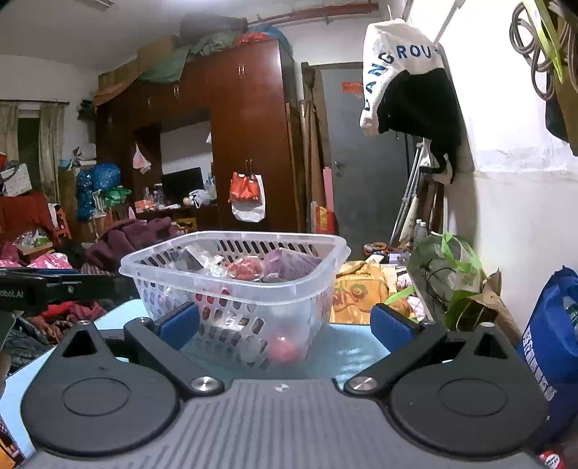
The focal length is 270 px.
Input: Compared with pixel (219, 350), is pixel (296, 224) farther from the camera?
A. No
B. Yes
Output: B. Yes
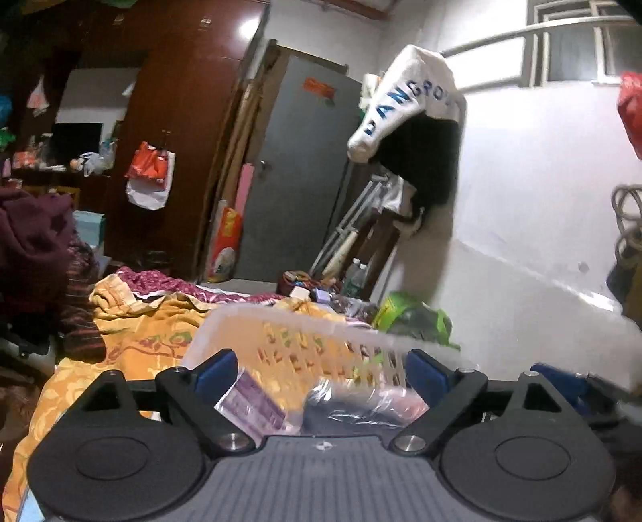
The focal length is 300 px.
Input: Compared with pixel (334, 177), is pixel (185, 140) farther from the camera?
A. Yes
B. No
Output: B. No
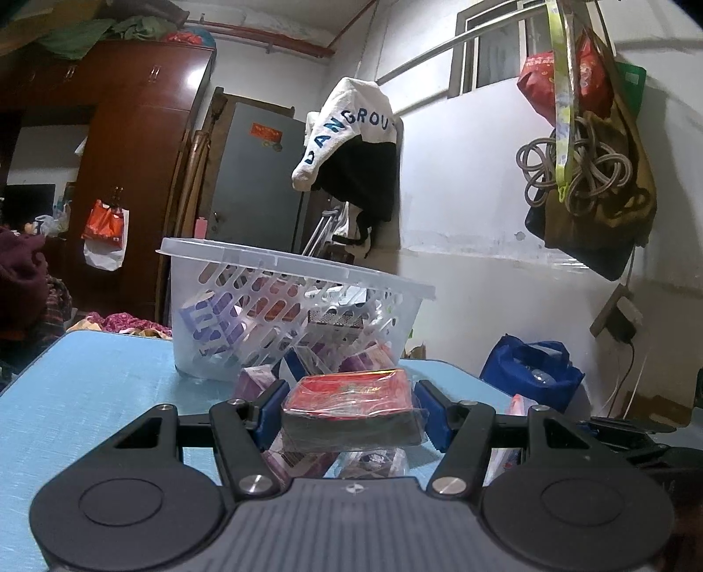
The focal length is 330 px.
Input: Compared with pixel (233, 157), is pixel (301, 329) farther from the camera?
A. Yes
B. No
Output: B. No
